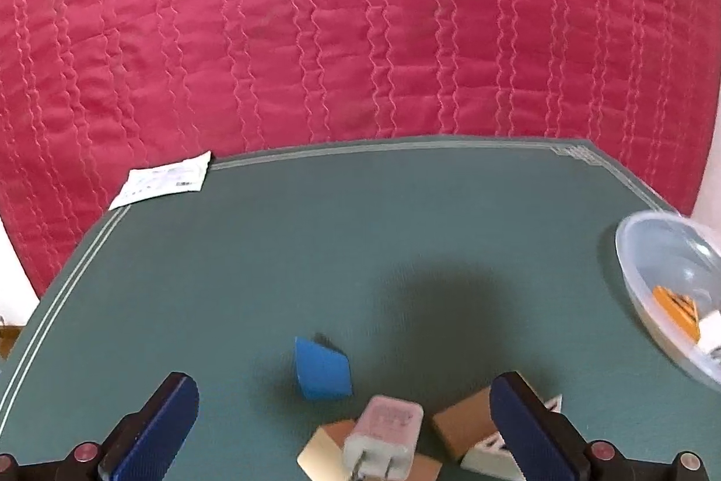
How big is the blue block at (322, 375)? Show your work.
Real size ≈ 3.4 cm
Opposite edges: (320, 343), (325, 400)
Apparent size = √((325 - 320)² + (400 - 343)²) = 57 px
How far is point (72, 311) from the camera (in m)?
0.270
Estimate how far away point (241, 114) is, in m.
0.477
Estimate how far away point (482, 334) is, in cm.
22.6
